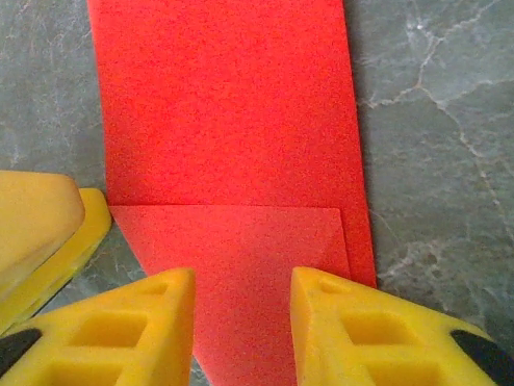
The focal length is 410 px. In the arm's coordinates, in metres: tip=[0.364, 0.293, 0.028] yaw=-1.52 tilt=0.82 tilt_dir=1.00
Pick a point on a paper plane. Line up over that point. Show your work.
Paper plane: pixel (219, 66)
Spot straight below the gripper: (266, 278)
Error right in the image ≈ -0.013 m
Error up in the image ≈ 0.053 m
Image right, in the arm's axes = (cos(yaw), sin(yaw)) = (cos(-1.52), sin(-1.52)) = (0.051, -0.999)
Image up, in the arm's axes = (-sin(yaw), cos(yaw)) = (0.999, 0.051)
Move = error right × image right + error up × image up = -0.013 × (0.051, -0.999) + 0.053 × (0.999, 0.051) = (0.052, 0.016) m
Goal = tip + move = (0.364, 0.293) + (0.052, 0.016) = (0.416, 0.309) m
Distance to move = √(0.052² + 0.016²) = 0.054 m
Lined up to begin with (within 0.02 m)? 0.054 ≥ 0.02, so no
